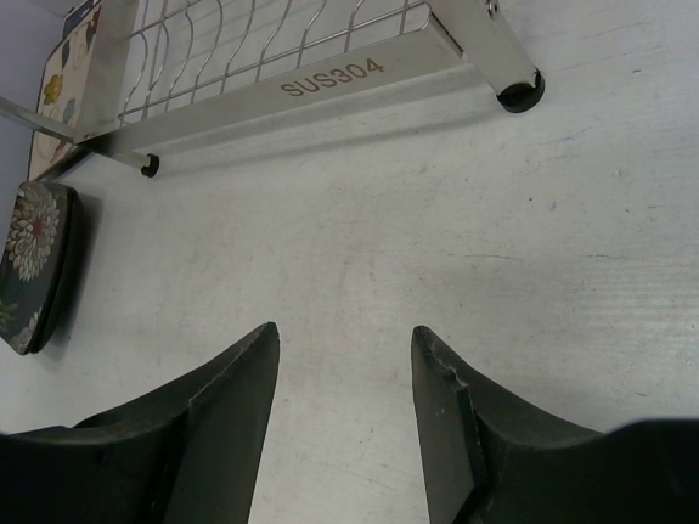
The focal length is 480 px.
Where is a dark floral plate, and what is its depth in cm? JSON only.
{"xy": [21, 313], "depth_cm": 57.0}
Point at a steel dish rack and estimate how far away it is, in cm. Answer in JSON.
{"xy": [191, 58], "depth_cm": 46.3}
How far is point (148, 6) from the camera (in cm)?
46.1
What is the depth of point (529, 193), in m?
0.232
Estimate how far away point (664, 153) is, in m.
0.199
